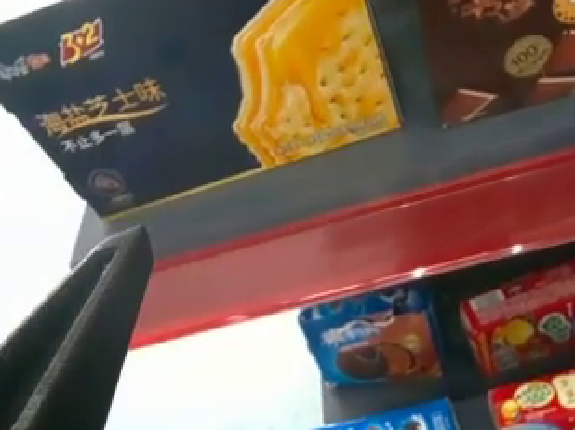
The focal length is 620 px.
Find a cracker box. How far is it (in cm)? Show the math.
Position in the image: (192, 77)
Endpoints: (21, 122), (368, 17)
Span in pixels = sqrt((368 - 21)^2 + (122 - 17)^2) = 363 px
Real span ≈ 15.1 cm
Distance from the camera = focal length * real span / span in pixels = 620 * 15.1 / 363 = 25.8 cm
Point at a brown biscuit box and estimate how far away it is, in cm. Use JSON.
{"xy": [534, 12], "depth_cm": 22.3}
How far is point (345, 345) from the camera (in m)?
0.628
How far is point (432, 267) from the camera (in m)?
0.265
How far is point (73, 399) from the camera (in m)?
0.094
